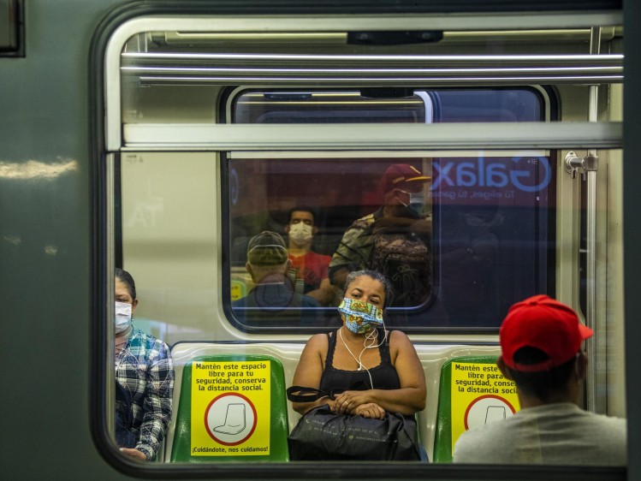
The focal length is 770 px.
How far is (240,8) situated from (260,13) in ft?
0.17

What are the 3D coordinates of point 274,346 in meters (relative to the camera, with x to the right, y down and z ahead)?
(-0.24, 0.55, 4.05)

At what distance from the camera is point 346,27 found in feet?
6.68

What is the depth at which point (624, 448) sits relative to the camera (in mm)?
1986

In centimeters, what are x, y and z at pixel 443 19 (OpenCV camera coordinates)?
(32, -58, 203)

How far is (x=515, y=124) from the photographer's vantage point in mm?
2015

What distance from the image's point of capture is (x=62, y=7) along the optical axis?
201 centimetres

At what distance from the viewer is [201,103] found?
4.02 metres

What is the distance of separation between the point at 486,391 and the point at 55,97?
8.68 feet

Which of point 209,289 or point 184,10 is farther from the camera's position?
point 209,289

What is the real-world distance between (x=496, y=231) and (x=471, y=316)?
0.47m

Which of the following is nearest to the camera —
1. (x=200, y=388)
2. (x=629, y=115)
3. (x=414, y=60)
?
(x=629, y=115)

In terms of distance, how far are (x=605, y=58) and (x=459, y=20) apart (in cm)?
75

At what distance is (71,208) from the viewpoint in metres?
2.00

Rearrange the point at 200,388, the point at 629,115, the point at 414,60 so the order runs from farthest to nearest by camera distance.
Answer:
1. the point at 200,388
2. the point at 414,60
3. the point at 629,115

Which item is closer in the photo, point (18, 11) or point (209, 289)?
point (18, 11)

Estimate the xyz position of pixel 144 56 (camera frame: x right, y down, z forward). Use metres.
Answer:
(-0.52, -0.55, 2.29)

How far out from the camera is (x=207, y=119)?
13.2ft

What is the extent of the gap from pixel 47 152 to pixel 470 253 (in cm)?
263

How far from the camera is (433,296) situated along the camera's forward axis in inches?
163

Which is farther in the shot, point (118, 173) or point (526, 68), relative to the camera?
point (118, 173)

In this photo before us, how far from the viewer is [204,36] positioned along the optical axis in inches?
124

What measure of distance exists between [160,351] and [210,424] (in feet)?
1.42
